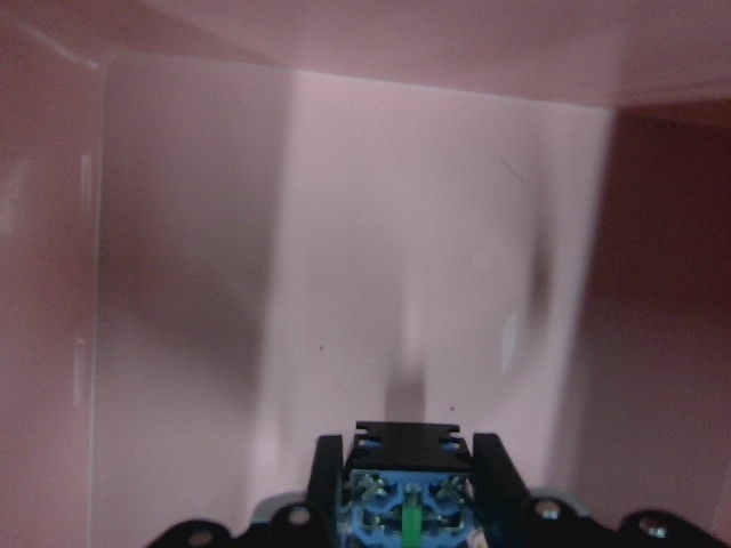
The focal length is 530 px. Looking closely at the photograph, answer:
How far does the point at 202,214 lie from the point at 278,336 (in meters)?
0.050

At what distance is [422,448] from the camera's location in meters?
0.147

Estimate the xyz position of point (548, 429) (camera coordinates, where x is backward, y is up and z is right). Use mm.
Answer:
(-197, -57, 67)

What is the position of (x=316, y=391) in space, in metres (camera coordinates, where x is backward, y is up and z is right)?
(-0.194, -0.042, -0.018)

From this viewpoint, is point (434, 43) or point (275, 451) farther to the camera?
point (275, 451)

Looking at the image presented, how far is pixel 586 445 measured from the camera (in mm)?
197

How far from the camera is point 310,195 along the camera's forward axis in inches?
7.22

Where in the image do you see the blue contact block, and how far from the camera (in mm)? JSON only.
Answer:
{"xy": [410, 505], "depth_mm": 137}

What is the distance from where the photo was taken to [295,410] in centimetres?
19.5

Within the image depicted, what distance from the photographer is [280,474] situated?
0.199 metres

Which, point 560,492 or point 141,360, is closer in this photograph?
point 560,492

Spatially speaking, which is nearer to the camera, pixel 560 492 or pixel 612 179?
pixel 560 492

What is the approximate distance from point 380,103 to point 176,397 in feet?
0.419

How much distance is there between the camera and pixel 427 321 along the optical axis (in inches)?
7.49

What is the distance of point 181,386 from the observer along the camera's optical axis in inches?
7.62

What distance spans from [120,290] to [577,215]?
163 mm

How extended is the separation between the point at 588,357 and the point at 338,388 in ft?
0.300

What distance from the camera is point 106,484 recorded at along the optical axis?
0.198 m
